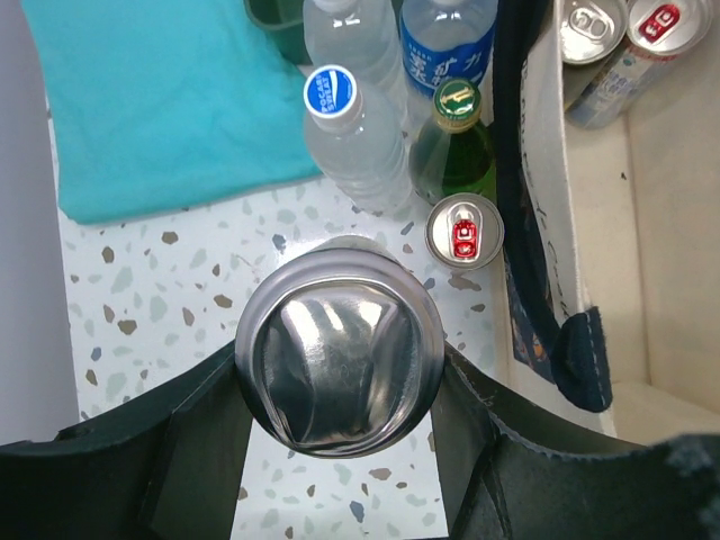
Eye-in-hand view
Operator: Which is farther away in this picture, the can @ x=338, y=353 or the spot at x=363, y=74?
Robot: the spot at x=363, y=74
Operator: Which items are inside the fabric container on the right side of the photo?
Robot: Two cans
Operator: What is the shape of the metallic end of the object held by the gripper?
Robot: Round
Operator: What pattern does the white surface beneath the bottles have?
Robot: Terrazzo-like speckles
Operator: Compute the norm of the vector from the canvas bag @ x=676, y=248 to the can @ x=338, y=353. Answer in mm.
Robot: about 355 millimetres
